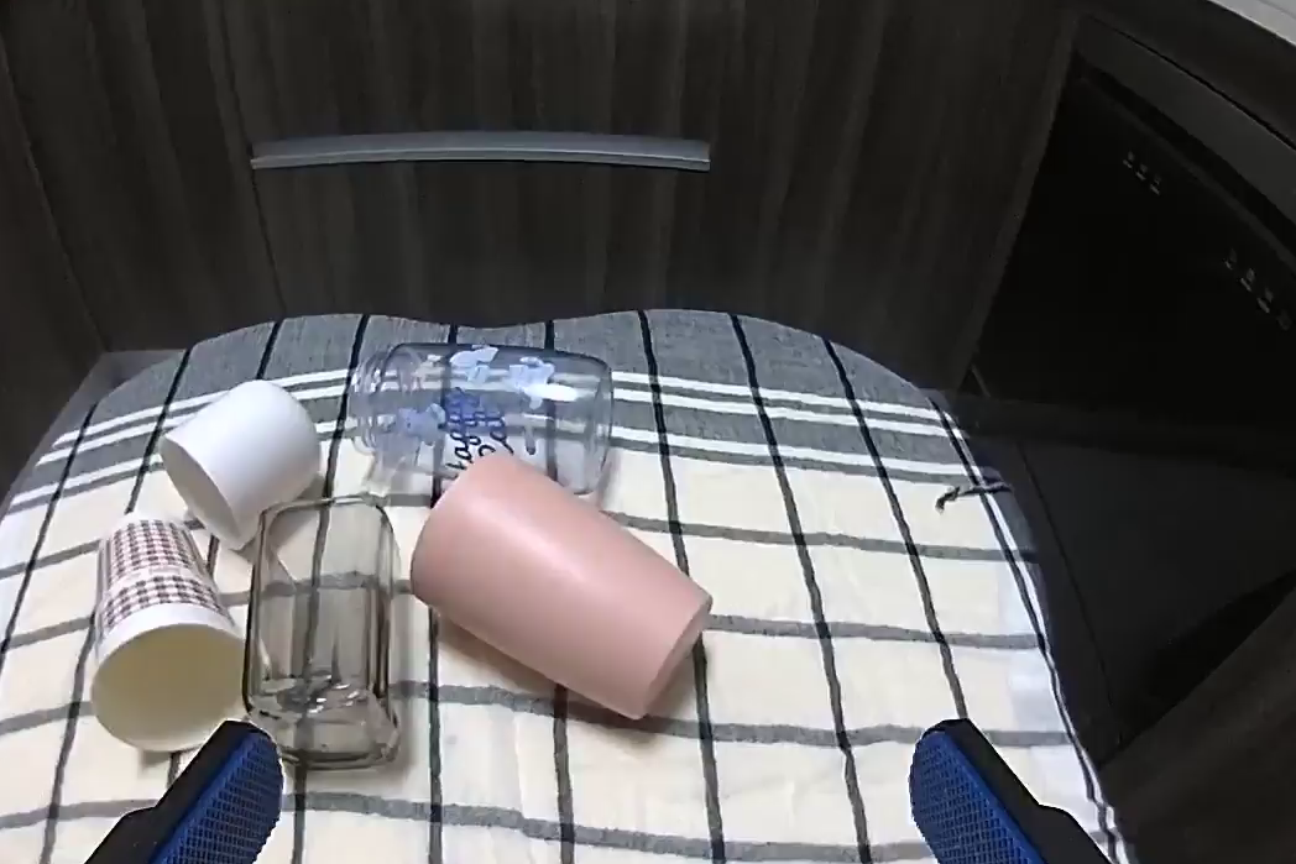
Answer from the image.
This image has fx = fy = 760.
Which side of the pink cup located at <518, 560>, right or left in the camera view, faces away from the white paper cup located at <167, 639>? Right
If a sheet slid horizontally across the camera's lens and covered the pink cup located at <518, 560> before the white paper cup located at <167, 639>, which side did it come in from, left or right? Right
